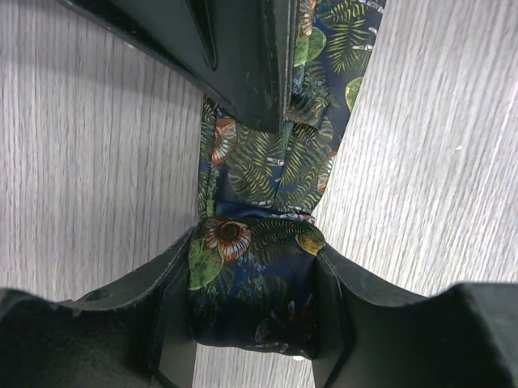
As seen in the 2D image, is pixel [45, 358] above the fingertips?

No.

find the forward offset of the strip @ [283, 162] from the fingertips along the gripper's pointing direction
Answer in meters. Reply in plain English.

In the pointing direction, the distance still to close between the jaws and the strip @ [283, 162] is 0.014 m.

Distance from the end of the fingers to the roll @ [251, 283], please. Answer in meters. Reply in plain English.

The Euclidean distance from the gripper fingertips to the roll @ [251, 283] is 0.050 m.

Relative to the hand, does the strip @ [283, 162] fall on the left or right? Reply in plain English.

Measured against the claw, the strip @ [283, 162] lies right.

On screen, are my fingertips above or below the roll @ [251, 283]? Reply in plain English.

The fingertips appear above the roll @ [251, 283] in the photo.

